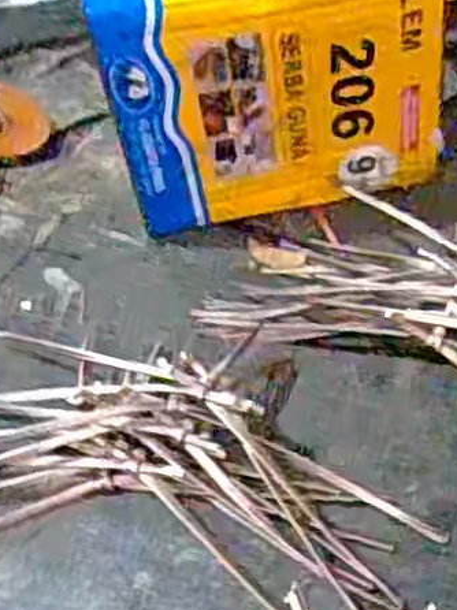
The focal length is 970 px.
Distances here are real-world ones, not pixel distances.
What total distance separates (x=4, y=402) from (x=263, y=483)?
209 mm

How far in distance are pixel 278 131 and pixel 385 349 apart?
196 millimetres

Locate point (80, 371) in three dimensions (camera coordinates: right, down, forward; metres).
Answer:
(-0.107, 0.049, 0.709)

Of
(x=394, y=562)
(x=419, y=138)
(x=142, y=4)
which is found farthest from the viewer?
(x=419, y=138)

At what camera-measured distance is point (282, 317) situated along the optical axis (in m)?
0.752

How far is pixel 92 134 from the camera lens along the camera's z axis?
95.0cm

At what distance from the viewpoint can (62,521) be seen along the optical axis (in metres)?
0.648

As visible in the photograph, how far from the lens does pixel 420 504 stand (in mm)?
621

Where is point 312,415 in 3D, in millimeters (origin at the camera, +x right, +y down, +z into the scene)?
(59, 77, 676)

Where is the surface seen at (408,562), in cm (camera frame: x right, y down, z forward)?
(11.4, 16.4, 59.9)

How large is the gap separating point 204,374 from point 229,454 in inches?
2.47

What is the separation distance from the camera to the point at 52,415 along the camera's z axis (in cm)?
67.3

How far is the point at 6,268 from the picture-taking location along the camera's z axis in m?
0.829

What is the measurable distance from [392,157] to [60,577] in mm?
429

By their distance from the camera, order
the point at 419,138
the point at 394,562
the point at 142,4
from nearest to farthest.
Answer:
1. the point at 394,562
2. the point at 142,4
3. the point at 419,138

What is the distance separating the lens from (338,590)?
0.588 meters

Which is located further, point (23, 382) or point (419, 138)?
point (419, 138)

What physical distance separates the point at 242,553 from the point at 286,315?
20.8 cm

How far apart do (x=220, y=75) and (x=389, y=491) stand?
329 mm

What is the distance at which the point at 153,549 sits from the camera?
2.047ft

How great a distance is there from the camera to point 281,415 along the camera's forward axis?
0.676 m

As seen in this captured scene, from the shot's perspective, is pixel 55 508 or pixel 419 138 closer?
pixel 55 508
